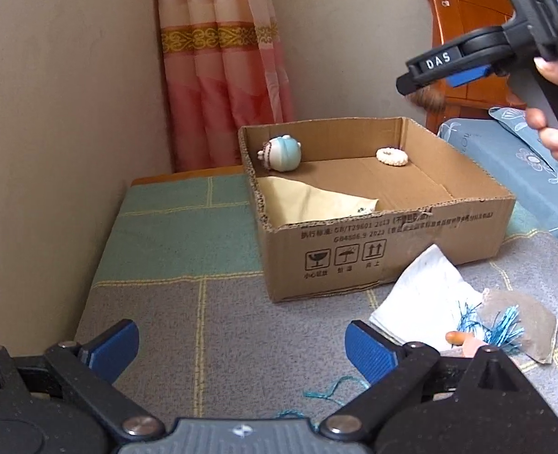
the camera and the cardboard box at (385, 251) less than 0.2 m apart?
No.
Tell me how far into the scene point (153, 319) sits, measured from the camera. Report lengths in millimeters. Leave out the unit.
269
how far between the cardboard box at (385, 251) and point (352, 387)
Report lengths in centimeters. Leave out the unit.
11.3
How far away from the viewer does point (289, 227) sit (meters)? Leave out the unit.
0.242
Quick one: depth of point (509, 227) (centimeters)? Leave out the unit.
36.8
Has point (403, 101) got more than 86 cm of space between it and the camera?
Yes.
